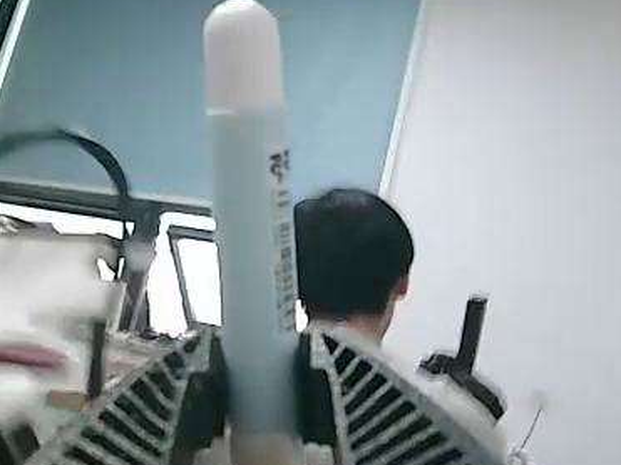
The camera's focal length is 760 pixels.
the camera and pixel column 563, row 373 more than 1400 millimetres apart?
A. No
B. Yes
B
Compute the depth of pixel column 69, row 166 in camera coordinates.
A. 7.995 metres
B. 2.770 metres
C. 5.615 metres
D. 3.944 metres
B
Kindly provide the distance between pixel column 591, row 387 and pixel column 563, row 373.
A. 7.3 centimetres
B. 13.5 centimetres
A
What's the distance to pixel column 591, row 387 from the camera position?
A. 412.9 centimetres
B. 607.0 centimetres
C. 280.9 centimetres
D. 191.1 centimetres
D
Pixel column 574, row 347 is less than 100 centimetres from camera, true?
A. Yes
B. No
B
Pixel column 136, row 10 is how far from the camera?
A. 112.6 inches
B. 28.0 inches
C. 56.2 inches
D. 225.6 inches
A
